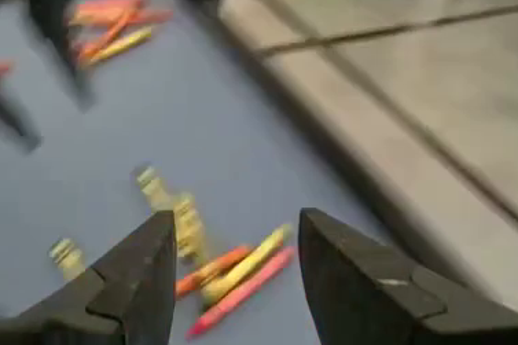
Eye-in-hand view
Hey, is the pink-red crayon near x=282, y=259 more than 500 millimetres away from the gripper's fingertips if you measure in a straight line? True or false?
false
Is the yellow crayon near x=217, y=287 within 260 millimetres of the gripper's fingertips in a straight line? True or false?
true
